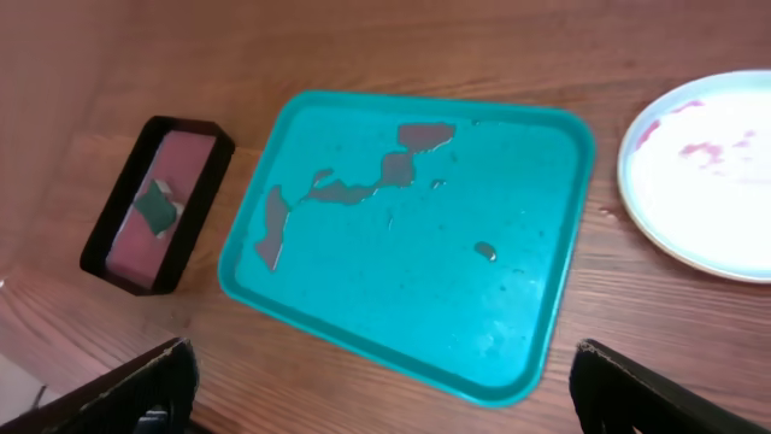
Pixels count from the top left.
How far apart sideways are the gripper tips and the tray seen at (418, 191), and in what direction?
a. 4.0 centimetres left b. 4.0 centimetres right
b
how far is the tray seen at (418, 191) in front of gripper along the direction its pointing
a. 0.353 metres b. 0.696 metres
a
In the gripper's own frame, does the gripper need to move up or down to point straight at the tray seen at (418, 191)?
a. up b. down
b
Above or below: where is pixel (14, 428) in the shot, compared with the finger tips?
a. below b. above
a
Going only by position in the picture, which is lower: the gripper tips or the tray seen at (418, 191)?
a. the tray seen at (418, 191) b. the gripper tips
b
